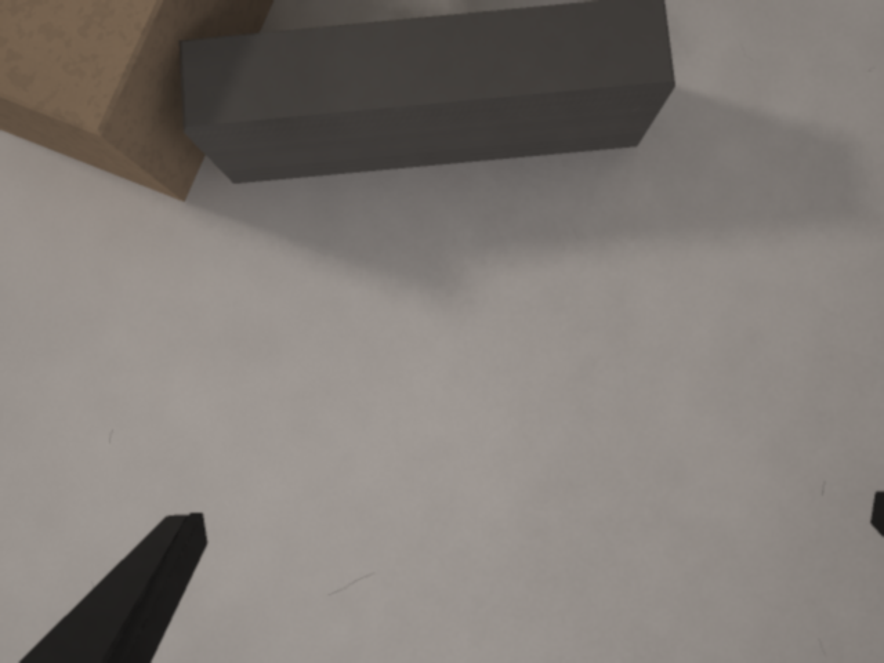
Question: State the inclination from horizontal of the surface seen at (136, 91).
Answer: 90 degrees

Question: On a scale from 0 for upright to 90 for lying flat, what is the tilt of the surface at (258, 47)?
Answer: 90 degrees

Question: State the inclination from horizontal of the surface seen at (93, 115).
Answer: 0 degrees

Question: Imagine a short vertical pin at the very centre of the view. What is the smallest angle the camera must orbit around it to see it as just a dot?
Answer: 7 degrees

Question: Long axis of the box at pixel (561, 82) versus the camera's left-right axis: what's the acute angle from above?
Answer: 5 degrees

